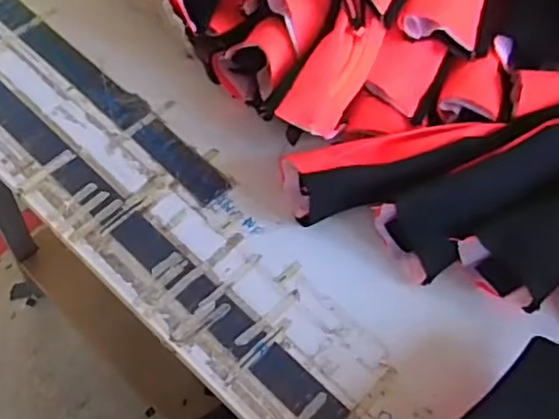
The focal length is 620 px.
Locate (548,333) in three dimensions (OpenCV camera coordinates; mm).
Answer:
(234, 114, 578)

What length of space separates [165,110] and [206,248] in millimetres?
181

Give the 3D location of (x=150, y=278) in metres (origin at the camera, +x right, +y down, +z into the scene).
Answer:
(-0.128, 0.070, 0.590)

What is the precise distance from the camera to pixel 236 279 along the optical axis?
1.978ft

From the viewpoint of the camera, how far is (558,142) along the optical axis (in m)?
0.65

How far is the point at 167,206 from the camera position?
638 mm

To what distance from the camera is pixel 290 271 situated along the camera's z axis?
2.019 ft

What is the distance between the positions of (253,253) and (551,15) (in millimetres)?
421

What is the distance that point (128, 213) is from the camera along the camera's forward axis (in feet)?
2.06

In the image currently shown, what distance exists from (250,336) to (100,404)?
0.79 m

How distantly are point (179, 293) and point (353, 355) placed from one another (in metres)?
0.18

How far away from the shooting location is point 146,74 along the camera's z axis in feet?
2.39

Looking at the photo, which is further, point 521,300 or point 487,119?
point 487,119

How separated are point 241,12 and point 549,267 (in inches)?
14.99

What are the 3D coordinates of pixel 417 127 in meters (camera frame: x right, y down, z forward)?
(0.137, -0.080, 0.679)

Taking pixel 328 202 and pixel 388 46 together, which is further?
pixel 388 46

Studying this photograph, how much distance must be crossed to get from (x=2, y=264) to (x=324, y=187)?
982mm

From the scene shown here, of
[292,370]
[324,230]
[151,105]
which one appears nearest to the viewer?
[292,370]

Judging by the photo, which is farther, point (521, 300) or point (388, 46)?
point (388, 46)

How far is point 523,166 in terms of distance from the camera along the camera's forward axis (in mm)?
635

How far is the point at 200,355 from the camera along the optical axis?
22.01 inches

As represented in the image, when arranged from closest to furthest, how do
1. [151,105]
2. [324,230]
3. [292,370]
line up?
[292,370] < [324,230] < [151,105]

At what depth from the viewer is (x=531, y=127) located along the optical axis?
66.0cm
